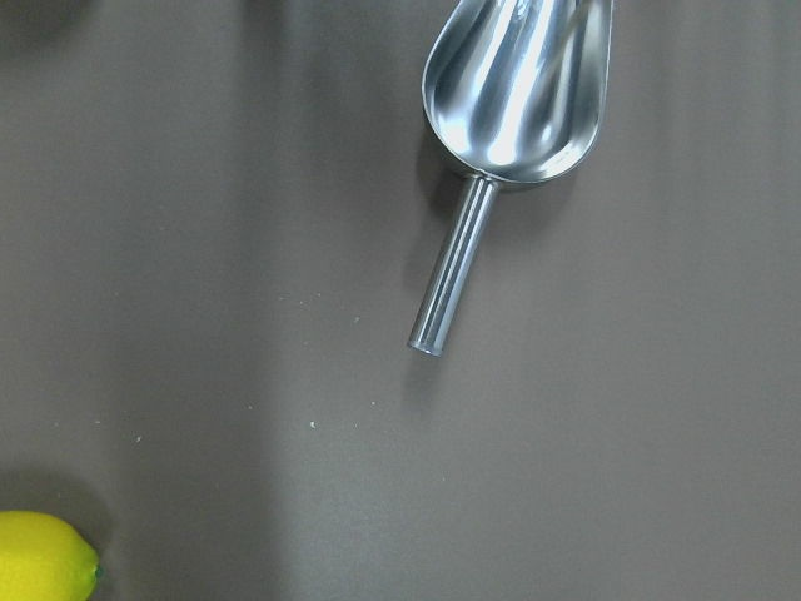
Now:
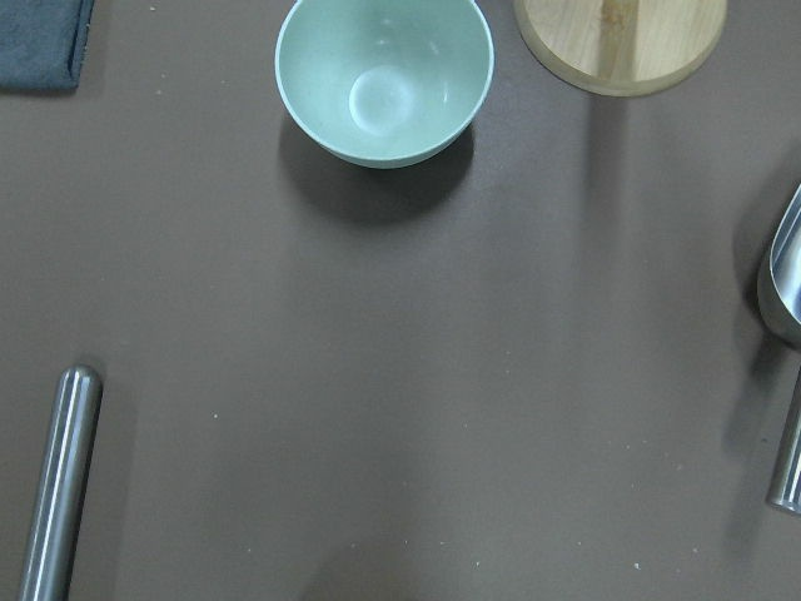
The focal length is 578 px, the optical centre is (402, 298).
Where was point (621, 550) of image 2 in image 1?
[295, 410]
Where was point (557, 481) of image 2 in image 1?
[222, 345]
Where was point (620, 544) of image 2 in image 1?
[293, 404]
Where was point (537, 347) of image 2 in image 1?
[193, 198]
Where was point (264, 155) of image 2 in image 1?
out of view
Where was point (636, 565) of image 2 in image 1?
[312, 424]
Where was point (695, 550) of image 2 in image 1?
[373, 402]
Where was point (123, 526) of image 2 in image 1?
out of view
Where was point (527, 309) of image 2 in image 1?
[179, 154]
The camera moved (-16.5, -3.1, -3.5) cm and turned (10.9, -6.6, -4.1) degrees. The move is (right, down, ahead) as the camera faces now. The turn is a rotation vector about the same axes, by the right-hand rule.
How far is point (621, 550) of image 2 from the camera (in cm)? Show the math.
Match in image 1: (295, 410)
Lens distortion: small
Without the rotation = (295, 410) rotated by (-10.9, 6.6, 4.1) degrees = (347, 521)
Shift in x = 347 - 621 = -274 px
Pixels from centre = 347 - 402 = -55 px
Depth = (focal length * move right - pixels from centre * move ahead) / shift = (578 * (-16.5) - (-55) * (-3.5)) / (-274) = (-9537 - 192.5) / (-274) = -9729.5 / (-274) = 35.5 cm
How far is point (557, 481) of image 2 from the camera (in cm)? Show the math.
Match in image 1: (222, 345)
Lens distortion: small
Without the rotation = (222, 345) rotated by (-10.9, 6.6, 4.1) degrees = (282, 445)
Shift in x = 282 - 557 = -275 px
Pixels from centre = 282 - 402 = -120 px
Depth = (focal length * move right - pixels from centre * move ahead) / shift = (578 * (-16.5) - (-120) * (-3.5)) / (-275) = (-9537 - 420) / (-275) = -9957 / (-275) = 36.2 cm
